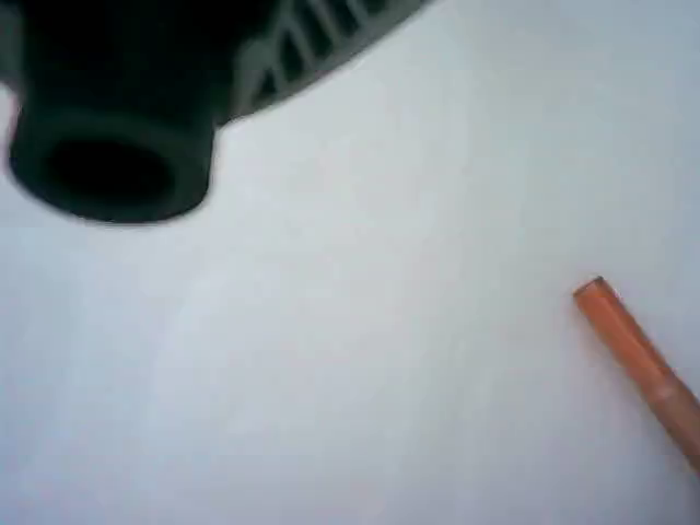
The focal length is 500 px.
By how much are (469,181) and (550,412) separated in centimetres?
13.1

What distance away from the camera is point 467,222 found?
249 mm

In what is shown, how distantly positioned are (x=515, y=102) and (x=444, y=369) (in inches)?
5.45

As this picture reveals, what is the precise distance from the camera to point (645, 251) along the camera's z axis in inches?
9.83

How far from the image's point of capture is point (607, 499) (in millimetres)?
271

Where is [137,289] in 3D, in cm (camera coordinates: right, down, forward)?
(-10.7, 1.8, 25.9)

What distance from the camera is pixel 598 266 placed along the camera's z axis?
0.251m

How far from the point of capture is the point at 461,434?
0.877 feet

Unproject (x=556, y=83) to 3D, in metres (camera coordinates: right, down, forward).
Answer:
(0.100, -0.081, 0.235)

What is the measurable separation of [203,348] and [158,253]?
55 mm

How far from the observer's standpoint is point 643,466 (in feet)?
0.879

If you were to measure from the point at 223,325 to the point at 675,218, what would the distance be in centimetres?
23.4

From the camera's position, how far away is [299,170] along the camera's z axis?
0.245m

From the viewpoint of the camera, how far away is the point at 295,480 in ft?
0.893
